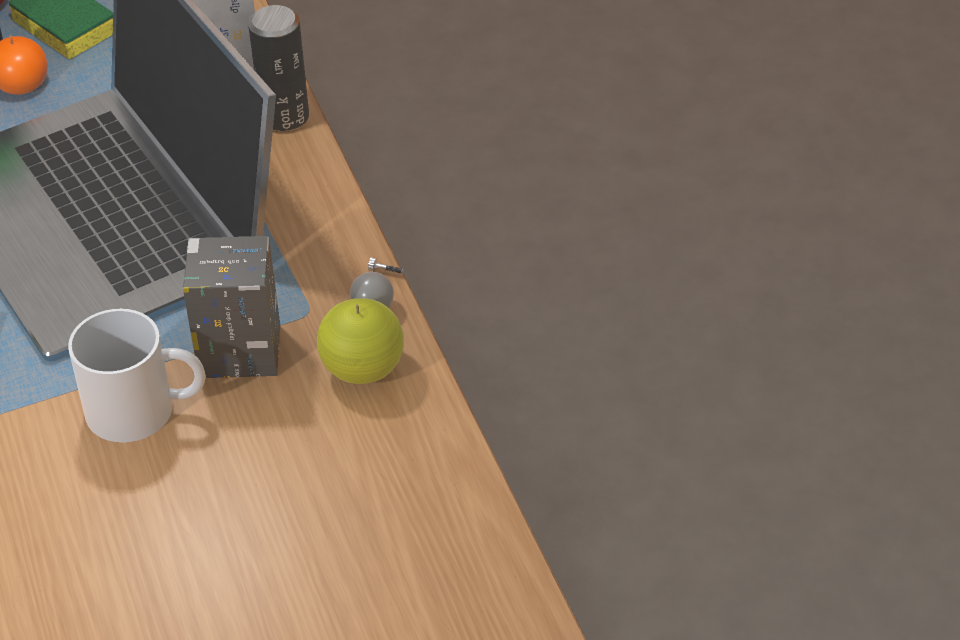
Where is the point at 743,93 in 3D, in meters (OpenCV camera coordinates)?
(0.468, -0.403, 3.524)

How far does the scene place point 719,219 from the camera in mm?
3296

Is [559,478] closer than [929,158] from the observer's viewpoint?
Yes

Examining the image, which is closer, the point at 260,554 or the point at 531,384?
the point at 260,554

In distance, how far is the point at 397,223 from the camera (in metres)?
3.30

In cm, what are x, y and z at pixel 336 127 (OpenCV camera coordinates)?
(-25.2, -33.8, 348.0)

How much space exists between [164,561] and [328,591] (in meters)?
0.15

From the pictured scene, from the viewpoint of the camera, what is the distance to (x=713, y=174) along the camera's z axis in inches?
132.87

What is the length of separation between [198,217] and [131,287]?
0.12 metres

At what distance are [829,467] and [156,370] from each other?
139.8 centimetres

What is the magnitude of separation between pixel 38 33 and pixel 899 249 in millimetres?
1564

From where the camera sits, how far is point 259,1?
90.11 inches

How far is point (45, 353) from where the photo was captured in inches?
74.26

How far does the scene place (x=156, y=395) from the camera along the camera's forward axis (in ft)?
5.92

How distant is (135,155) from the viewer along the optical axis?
81.97 inches

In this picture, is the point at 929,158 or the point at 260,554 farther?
the point at 929,158

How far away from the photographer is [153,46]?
2031mm
